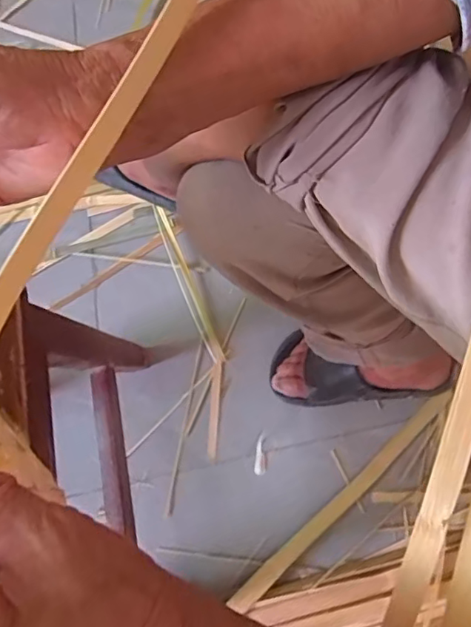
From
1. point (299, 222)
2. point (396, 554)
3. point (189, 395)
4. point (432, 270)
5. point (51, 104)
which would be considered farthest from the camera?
point (189, 395)

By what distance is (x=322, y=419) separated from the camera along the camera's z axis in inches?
28.87

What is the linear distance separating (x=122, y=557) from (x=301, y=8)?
9.65 inches

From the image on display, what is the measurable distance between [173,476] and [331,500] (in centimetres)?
20.6

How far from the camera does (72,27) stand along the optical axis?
2.987 feet

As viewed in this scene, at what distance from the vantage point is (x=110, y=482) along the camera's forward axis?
571 mm

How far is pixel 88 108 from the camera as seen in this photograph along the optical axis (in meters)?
0.223

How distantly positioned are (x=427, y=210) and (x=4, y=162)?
0.213 metres

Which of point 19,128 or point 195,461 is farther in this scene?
point 195,461

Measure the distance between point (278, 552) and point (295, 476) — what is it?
3.43 inches

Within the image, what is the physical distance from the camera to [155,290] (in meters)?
0.799

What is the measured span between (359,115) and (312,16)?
60 mm

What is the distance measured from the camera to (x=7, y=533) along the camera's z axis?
0.737ft

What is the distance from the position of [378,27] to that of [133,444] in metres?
0.635

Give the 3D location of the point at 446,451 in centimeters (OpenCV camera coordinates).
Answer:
(9.9, 6.2, 24.6)

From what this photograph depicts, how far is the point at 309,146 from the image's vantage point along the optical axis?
0.277 m

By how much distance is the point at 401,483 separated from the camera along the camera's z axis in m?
0.703

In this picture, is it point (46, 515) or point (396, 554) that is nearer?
point (46, 515)

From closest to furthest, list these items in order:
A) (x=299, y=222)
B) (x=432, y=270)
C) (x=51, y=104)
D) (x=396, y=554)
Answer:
(x=51, y=104) → (x=432, y=270) → (x=299, y=222) → (x=396, y=554)

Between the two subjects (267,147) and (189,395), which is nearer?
(267,147)

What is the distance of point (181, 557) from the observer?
2.368 ft

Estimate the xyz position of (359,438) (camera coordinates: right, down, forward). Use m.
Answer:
(0.169, 0.162, 0.721)

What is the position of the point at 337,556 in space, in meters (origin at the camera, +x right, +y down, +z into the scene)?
(0.130, 0.292, 0.693)
